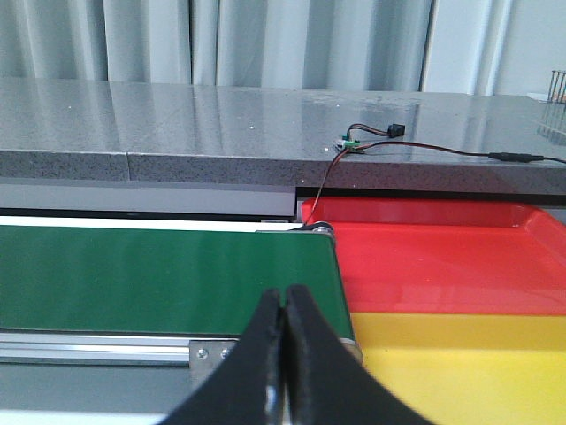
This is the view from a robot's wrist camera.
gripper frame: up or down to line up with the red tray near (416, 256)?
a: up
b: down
b

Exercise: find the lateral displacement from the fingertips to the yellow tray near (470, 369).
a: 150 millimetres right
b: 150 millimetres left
a

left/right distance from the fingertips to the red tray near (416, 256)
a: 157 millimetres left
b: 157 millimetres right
b

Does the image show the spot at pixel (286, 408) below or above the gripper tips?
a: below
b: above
a

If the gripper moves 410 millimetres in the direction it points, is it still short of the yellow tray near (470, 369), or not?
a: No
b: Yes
a

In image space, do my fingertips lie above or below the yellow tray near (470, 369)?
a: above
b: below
a

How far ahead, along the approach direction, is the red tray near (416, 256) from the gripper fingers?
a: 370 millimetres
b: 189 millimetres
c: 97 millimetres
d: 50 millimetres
a

